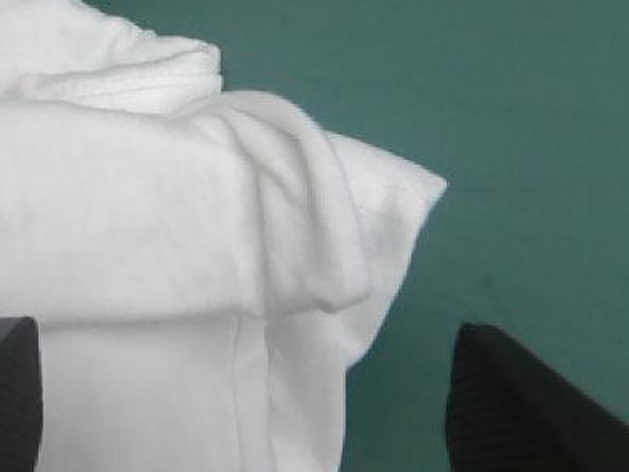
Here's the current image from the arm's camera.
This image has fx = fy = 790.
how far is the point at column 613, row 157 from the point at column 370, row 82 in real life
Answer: approx. 6.6 centimetres
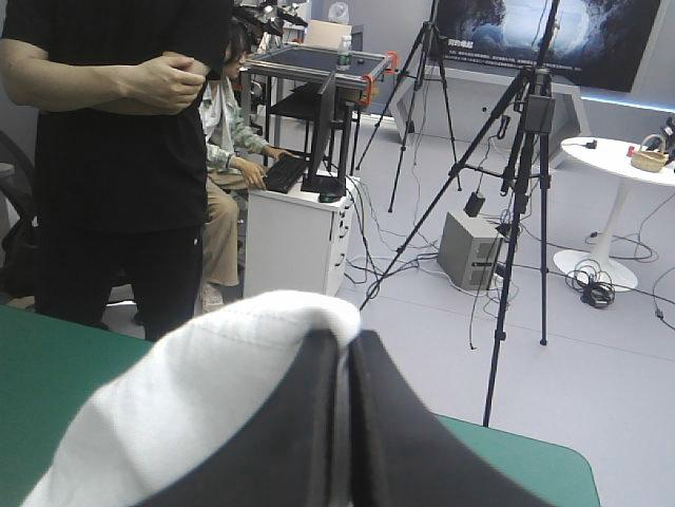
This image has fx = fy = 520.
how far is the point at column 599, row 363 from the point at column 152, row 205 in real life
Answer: approx. 211.9 centimetres
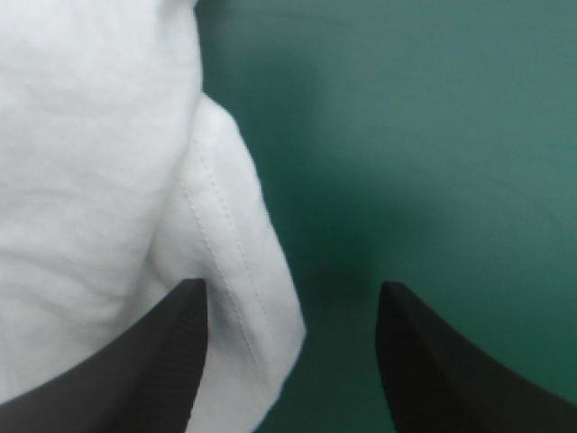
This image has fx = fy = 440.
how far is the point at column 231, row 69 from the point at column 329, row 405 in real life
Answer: approx. 11.2 centimetres
